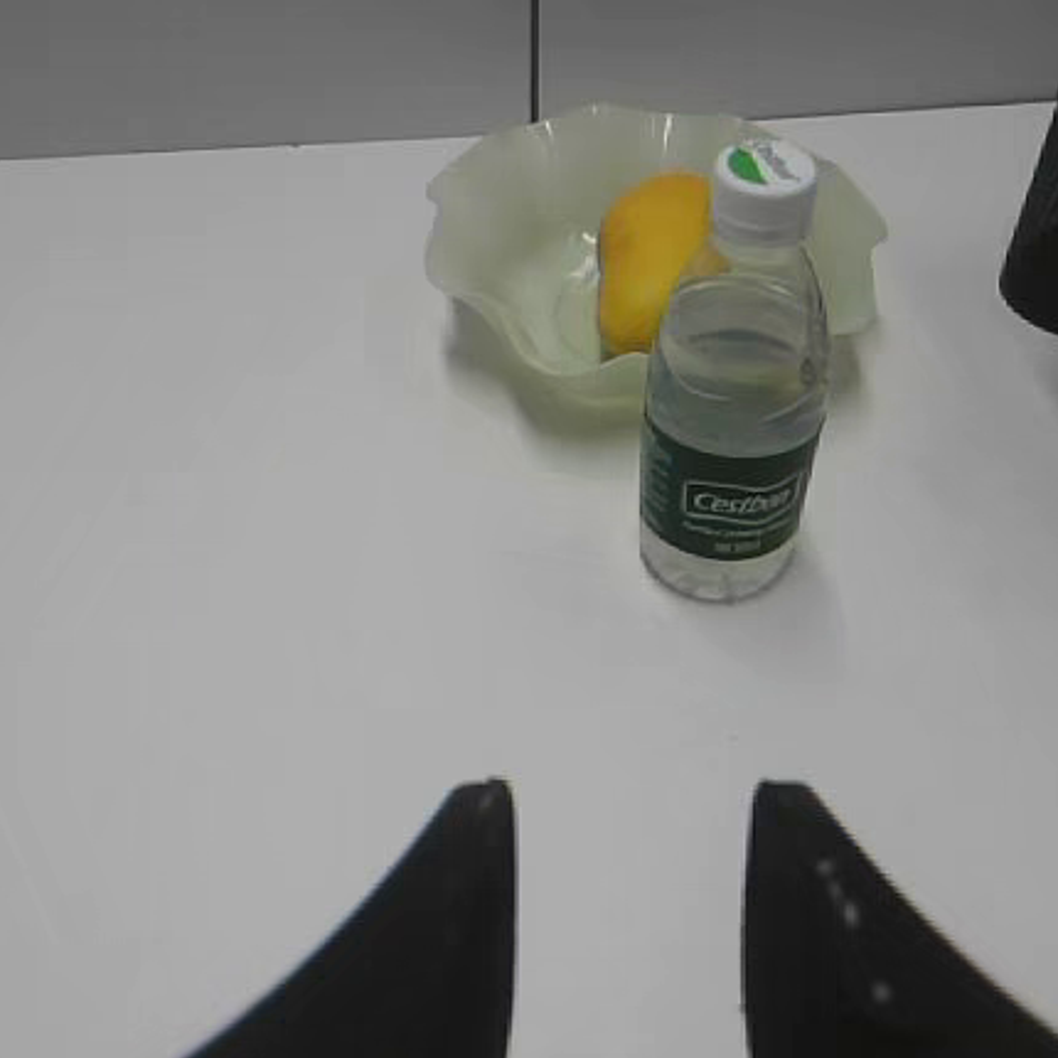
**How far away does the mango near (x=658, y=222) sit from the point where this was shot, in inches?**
21.5 in.

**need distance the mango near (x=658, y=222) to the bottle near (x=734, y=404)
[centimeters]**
18.0 cm.

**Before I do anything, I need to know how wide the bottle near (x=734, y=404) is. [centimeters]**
5.8 cm.

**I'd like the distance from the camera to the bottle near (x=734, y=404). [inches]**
15.7 in.

